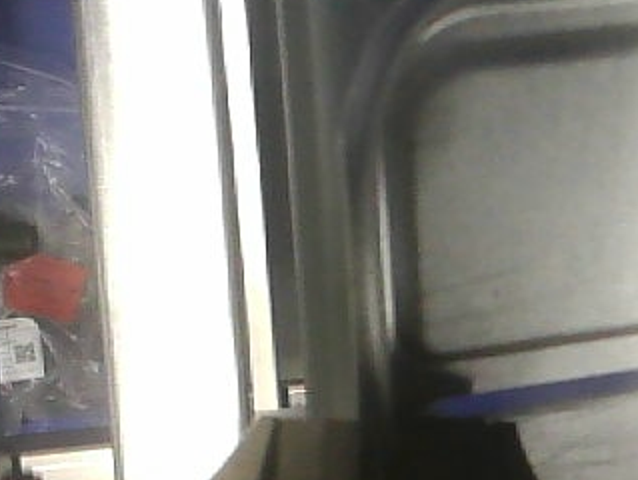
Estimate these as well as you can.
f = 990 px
the camera and point 635,359 more than 7.1 cm apart? (Y/N)
Answer:
Y
the camera and point 529,411 more than 6 cm apart? (Y/N)
Answer:
Y
the camera and point 493,403 more than 30 cm apart? (Y/N)
Answer:
N
the camera and point 485,407 more than 8.4 cm apart? (Y/N)
Answer:
Y
the camera and point 357,47 more than 7 cm apart? (Y/N)
Answer:
Y
the camera and point 11,433 more than 20 cm apart? (Y/N)
Answer:
Y
Give the depth of point 501,309 relative to the camera. Roughly is fine.
Answer:
13 cm
Can you measure point 485,407 to point 357,47? Roughly is fine.
Answer:
5 cm
